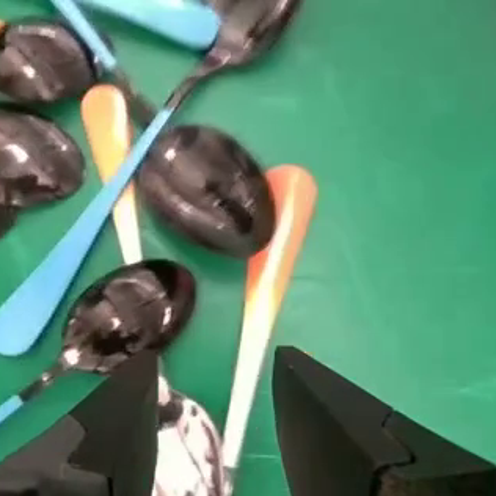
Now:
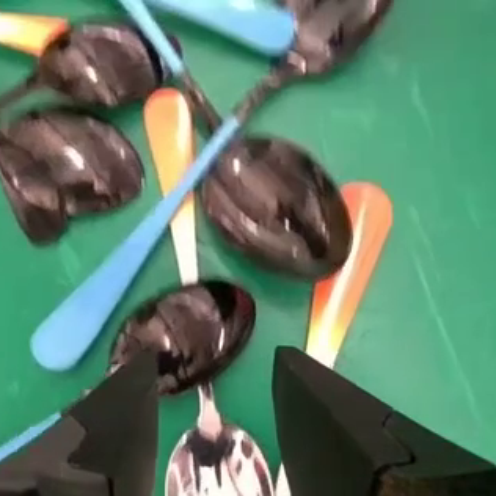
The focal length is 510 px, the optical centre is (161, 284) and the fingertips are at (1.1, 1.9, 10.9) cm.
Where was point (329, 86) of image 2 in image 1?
[251, 76]
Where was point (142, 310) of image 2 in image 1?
[90, 293]
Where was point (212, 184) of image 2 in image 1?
[149, 172]
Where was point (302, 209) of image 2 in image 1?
[229, 189]
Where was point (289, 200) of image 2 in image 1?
[220, 183]
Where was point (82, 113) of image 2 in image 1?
[21, 110]
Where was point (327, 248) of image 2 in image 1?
[253, 223]
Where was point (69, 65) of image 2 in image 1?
[7, 63]
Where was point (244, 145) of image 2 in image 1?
[176, 134]
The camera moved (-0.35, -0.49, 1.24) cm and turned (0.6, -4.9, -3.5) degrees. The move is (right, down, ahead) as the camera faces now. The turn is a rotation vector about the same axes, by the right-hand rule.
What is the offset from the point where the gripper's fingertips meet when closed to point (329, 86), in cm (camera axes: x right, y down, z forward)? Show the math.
Same point in image 1: (251, 76)
Lens distortion: small
With the camera's turn undone = (251, 76) rotated by (-0.6, 4.9, 3.5) degrees = (309, 85)
Disparity in x = 309 - 329 = -20 px
Pixels from centre = 309 - 161 = 148 px
Depth = (focal length * move right - pixels from centre * move ahead) / disparity = (510 * (-0.35) - 148 * 1.24) / (-20) = (-178.5 - 183.52) / (-20) = -362.02 / (-20) = 18.1 cm
Right of the camera = (x - centre x) * depth / focal length = (329 - 161) * 18.1 / 510 = 6.0 cm
Down from the camera = (y - centre y) * depth / focal length = (86 - 284) * 18.1 / 510 = -7.0 cm
Offset = (right, down, depth) - fingertips = (6.0, -7.0, 18.1) - (1.1, 1.9, 10.9) = (4.9, -8.9, 7.2) cm
If I closed now, would that point be between the fingertips? no
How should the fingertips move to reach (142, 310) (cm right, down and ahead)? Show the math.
Same point in image 1: (90, 293)
Lens distortion: small
With the camera's turn undone = (90, 293) rotated by (-0.6, 4.9, 3.5) degrees = (133, 295)
Disparity in y = 295 - 310 = -15 px
Pixels from centre = 295 - 284 = 11 px
Depth = (focal length * move down - pixels from centre * move ahead) / disparity = (510 * (-0.49) - 11 * 1.24) / (-15) = (-249.9 - 13.64) / (-15) = -263.54 / (-15) = 17.6 cm
Right of the camera = (x - centre x) * depth / focal length = (142 - 161) * 17.6 / 510 = -0.7 cm
Down from the camera = (y - centre y) * depth / focal length = (310 - 284) * 17.6 / 510 = 0.9 cm
Offset = (right, down, depth) - fingertips = (-0.7, 0.9, 17.6) - (1.1, 1.9, 10.9) = (-1.8, -1.0, 6.7) cm
If I closed now, would that point be between the fingertips? no
